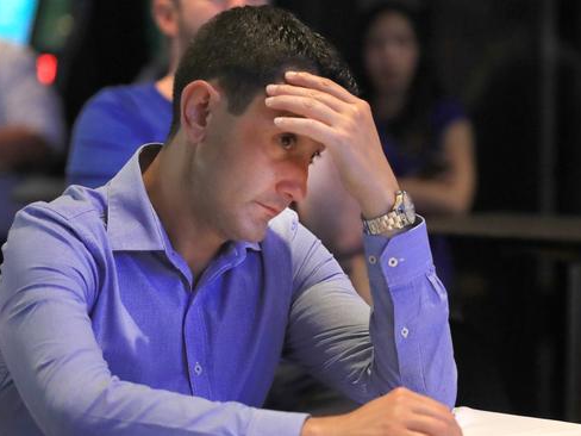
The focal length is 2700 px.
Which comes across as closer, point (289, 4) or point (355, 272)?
point (355, 272)

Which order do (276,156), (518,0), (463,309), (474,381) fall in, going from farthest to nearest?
(518,0), (463,309), (474,381), (276,156)

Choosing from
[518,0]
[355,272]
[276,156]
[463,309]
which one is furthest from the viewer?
[518,0]

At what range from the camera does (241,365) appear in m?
3.79

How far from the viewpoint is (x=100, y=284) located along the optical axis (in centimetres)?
348

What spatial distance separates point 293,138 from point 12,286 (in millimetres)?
456

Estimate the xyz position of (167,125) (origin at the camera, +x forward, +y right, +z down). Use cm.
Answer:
(590, -27, -20)

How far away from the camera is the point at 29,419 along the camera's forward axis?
345 cm

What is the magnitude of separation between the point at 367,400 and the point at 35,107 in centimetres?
735

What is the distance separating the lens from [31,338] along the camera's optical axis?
10.4ft

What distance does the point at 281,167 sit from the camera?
137 inches

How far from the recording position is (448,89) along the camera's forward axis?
39.2ft

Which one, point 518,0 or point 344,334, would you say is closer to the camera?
point 344,334

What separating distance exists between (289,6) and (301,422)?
8907 millimetres

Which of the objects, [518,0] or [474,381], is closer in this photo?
[474,381]

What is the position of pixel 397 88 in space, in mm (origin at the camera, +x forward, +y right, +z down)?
(10025, 396, -480)

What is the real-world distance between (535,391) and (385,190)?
306 inches

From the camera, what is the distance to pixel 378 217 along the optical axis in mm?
3610

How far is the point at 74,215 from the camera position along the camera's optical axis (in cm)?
348

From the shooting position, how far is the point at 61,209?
348cm

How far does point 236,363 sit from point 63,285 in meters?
0.56

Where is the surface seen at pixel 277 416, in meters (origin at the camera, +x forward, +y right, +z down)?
(3.07, -0.01, 0.23)

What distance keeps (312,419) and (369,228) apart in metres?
0.55
